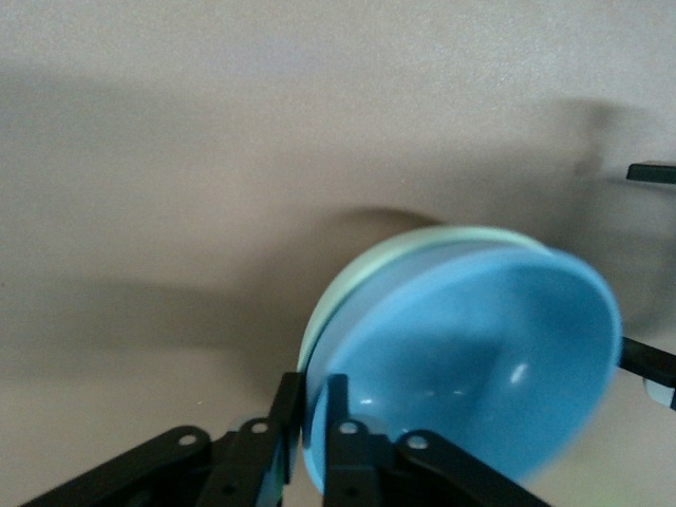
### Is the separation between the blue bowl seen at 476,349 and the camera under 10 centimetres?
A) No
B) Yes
A

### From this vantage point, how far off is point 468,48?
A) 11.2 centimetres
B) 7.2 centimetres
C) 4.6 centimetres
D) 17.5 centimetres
D

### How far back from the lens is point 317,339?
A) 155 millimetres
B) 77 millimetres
A

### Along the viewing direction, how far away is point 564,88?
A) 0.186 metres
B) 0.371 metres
A

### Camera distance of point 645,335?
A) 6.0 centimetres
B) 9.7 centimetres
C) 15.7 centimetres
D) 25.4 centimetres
D

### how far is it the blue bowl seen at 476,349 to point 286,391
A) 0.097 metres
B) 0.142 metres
A

